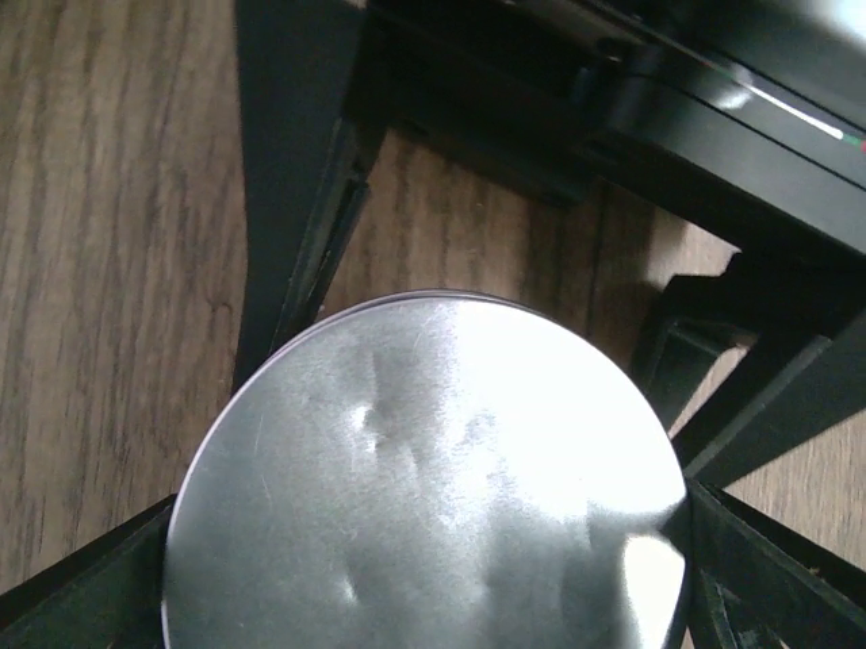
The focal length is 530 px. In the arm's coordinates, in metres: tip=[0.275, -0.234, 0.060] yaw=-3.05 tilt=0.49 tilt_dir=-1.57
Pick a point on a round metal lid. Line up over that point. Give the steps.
Round metal lid: at (437, 473)
Where the gripper would land: (441, 522)
Error right in the picture: about -0.001 m
Error up in the picture: about 0.012 m
Picture right, in the arm's axes = (cos(yaw), sin(yaw)) = (cos(-3.05), sin(-3.05)) = (-0.996, -0.091)
Picture up, in the arm's axes = (-sin(yaw), cos(yaw)) = (0.091, -0.996)
Move = error right * picture right + error up * picture up = -0.001 * (-0.996, -0.091) + 0.012 * (0.091, -0.996) = (0.002, -0.012) m
Target = tip + move = (0.275, -0.234) + (0.002, -0.012) = (0.277, -0.246) m
Distance to move = sqrt(0.002^2 + (-0.012)^2) = 0.012 m
Lined up already (within 0.02 m)? 0.012 < 0.02, so yes
